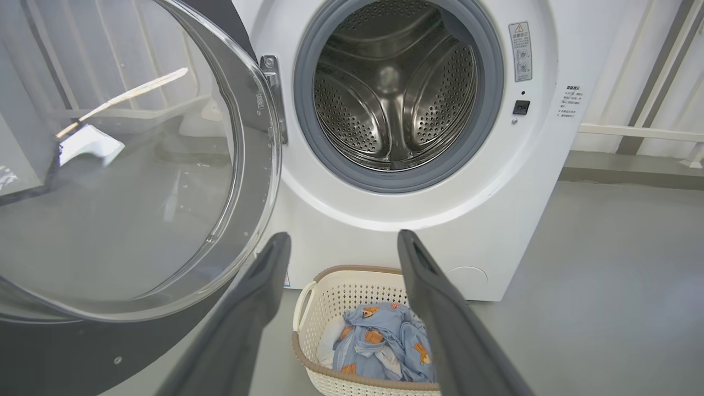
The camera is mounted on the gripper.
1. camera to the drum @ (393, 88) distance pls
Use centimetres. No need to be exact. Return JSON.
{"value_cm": 72}
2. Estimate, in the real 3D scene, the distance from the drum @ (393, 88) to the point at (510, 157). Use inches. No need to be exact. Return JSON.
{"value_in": 15}
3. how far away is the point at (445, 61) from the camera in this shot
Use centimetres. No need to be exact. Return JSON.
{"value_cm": 67}
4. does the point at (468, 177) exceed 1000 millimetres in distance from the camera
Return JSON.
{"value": false}
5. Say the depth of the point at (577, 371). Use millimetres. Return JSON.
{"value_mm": 506}
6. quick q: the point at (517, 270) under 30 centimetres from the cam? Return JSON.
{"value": false}
